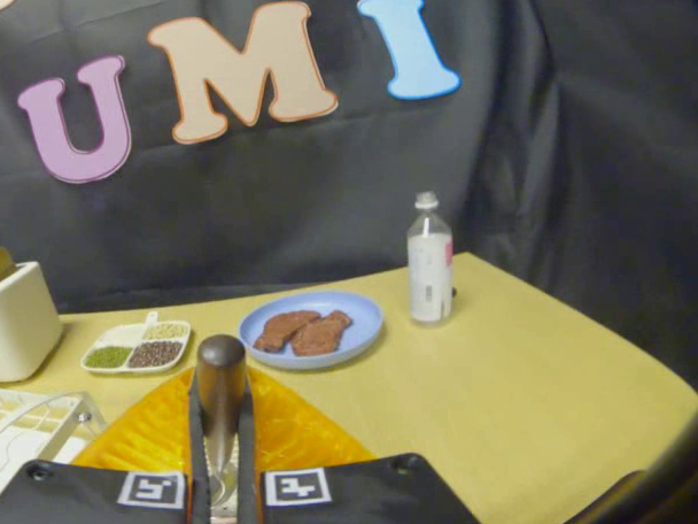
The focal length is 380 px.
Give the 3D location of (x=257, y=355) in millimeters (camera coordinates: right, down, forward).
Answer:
(-107, 136, 448)

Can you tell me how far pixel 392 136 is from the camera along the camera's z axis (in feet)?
2.431

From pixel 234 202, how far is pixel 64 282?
48.7 centimetres

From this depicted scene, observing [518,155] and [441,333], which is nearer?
[441,333]

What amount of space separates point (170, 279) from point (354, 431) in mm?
627

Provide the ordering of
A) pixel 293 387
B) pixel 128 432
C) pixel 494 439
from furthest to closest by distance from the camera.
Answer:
pixel 293 387 → pixel 494 439 → pixel 128 432

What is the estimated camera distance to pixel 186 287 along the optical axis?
0.799m

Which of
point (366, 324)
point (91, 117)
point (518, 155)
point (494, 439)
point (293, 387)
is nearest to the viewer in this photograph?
point (494, 439)

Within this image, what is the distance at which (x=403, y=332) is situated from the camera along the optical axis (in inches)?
20.13

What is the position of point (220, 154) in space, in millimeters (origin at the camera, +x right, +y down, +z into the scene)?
(-254, -252, 705)

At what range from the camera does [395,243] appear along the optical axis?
80.3 cm

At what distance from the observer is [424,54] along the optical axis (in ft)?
2.255

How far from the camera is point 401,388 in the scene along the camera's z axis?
39.5cm

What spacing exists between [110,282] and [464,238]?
0.821 metres

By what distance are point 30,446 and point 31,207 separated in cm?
68.9

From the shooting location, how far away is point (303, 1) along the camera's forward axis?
618 millimetres

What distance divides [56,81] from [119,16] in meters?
0.230

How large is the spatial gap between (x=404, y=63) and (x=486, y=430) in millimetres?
750

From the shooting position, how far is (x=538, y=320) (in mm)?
486

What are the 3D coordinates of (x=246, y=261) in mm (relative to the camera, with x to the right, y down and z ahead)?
(-224, 0, 803)

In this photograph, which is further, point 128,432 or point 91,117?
point 91,117

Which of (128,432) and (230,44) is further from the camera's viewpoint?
(230,44)

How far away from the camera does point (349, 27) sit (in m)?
0.657
